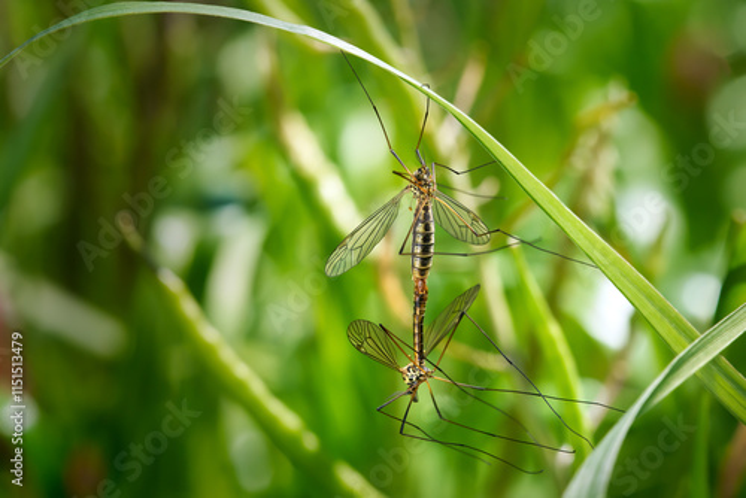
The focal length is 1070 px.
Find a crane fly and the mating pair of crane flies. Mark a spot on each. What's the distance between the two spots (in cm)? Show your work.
Crane fly: pixel (419, 225), depth ≈ 13.5 cm
Mating pair of crane flies: pixel (448, 318), depth ≈ 12.7 cm
Offset across the image ≈ 1.1 cm
Depth offset = 13.5 - 12.7 = 0.8 cm
Straight-line distance = sqrt(offset across the image^2 + depth offset^2) = sqrt(1.1^2 + 0.8^2) = 1.4 cm
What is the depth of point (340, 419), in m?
0.175
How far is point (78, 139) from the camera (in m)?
0.199
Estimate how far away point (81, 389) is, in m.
0.188
